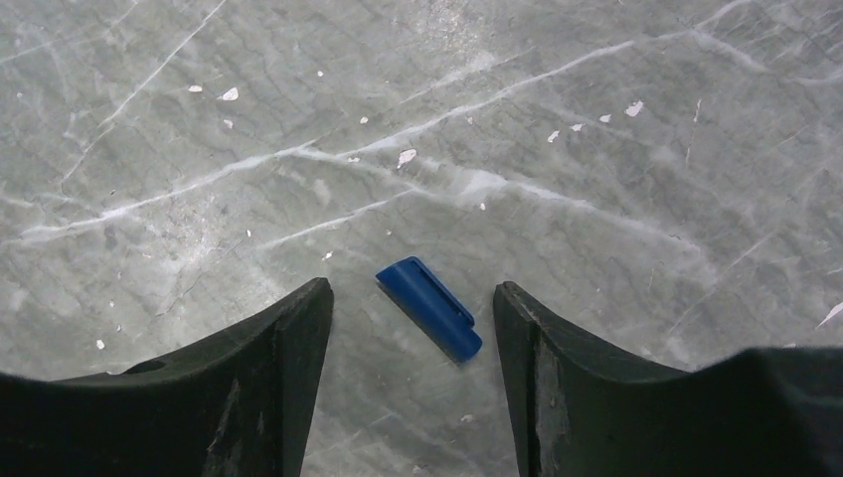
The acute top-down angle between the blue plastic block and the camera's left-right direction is 46°.
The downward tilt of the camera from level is 88°.
